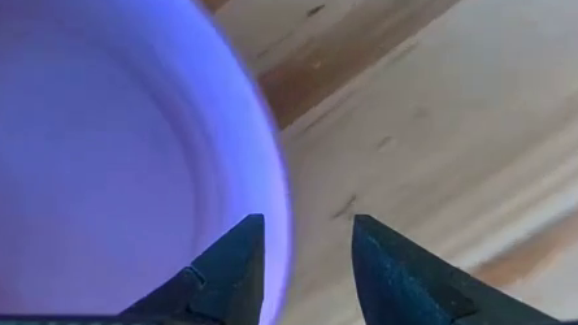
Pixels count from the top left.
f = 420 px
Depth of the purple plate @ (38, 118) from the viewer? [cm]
13.7 centimetres
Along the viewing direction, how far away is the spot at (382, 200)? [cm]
15.2 centimetres
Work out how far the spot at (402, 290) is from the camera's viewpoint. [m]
0.075 metres
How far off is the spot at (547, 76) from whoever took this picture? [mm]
139 millimetres
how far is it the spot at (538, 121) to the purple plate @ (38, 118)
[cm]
16.8 centimetres
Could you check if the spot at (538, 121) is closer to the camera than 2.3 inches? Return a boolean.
False
